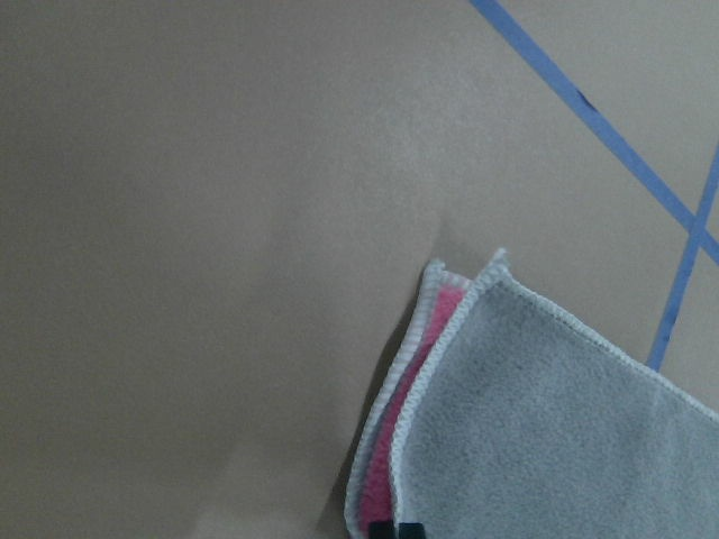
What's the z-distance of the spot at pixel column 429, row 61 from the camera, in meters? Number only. 0.188
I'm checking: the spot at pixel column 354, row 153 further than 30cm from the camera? no
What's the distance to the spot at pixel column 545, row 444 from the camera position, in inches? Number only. 7.9
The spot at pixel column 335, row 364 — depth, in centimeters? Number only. 16.8
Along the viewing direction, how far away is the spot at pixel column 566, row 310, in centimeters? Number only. 21.6
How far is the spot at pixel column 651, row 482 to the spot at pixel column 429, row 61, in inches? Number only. 7.9
